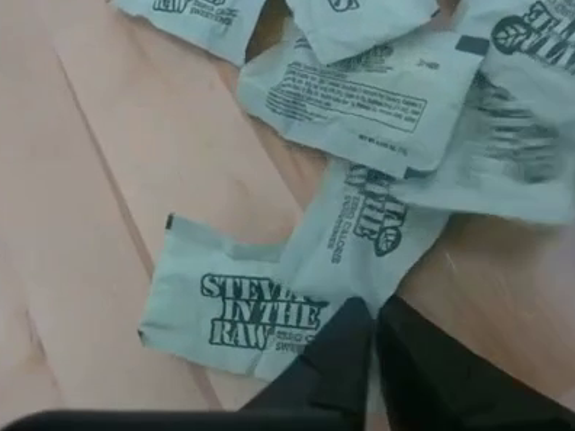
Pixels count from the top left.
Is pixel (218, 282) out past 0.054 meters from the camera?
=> Yes
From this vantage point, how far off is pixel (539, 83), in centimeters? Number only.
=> 8.7
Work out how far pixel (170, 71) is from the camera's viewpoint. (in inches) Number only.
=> 4.9
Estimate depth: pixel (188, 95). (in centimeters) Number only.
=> 12.2
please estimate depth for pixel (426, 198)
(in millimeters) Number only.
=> 91
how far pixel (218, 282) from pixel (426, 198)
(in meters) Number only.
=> 0.049
